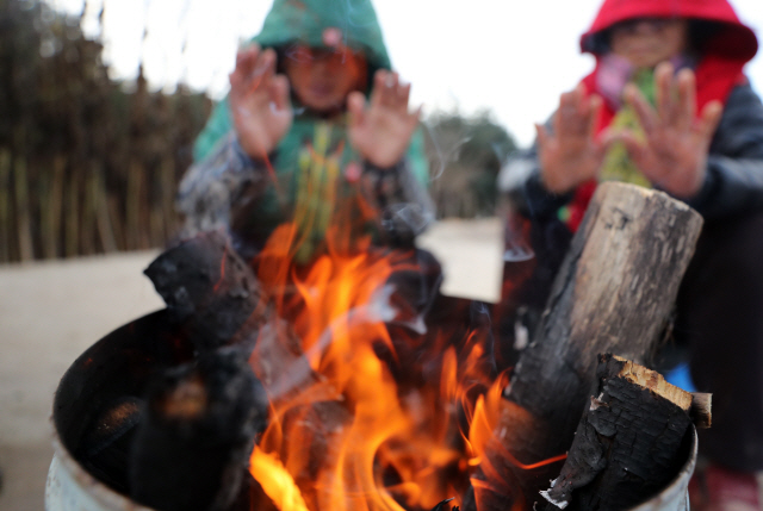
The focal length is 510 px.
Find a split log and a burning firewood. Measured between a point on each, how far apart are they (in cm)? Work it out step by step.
Split log: at (210, 292), depth ≈ 47.5 cm
Burning firewood: at (589, 325), depth ≈ 47.8 cm
Gap across the image ≈ 35.3 cm
Depth gap = 47.8 − 47.5 = 0.3 cm
Total distance = √(gap across the image² + depth gap²) = √(35.3² + 0.3²) = 35.3 cm
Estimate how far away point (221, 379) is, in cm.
29.7
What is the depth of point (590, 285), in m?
0.488
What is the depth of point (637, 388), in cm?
35.7
